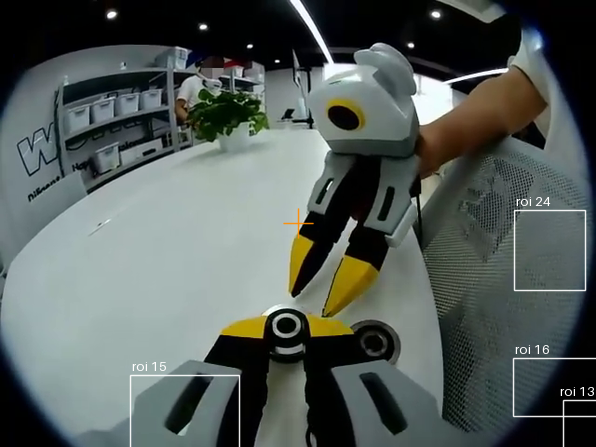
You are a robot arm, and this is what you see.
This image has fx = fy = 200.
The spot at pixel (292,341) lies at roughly 113 millimeters from the camera.
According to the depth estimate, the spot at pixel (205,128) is 688 millimeters from the camera.
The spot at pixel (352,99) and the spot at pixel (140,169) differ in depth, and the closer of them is the spot at pixel (352,99).
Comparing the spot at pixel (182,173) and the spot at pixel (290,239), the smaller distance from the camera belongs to the spot at pixel (290,239).
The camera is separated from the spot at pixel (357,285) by 120 millimeters.
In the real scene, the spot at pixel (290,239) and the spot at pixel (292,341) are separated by 138 millimeters, point to point.
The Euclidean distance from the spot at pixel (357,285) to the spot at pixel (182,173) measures 635 millimeters.
